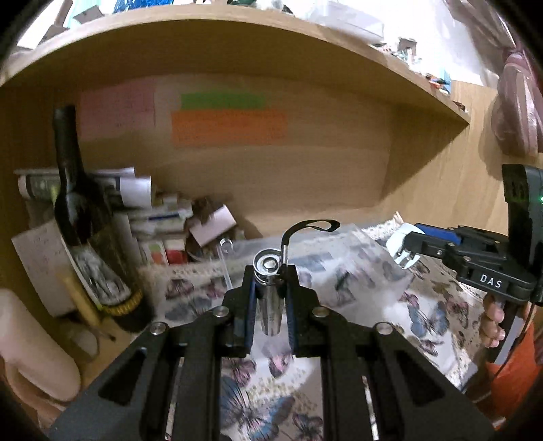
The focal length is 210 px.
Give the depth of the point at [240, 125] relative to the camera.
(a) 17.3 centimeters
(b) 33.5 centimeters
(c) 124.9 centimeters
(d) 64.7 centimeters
b
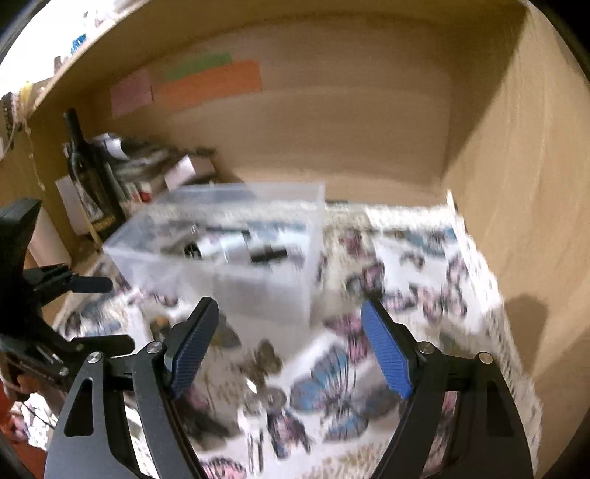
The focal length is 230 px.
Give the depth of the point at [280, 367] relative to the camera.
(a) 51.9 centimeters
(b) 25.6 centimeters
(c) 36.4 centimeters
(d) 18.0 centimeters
d
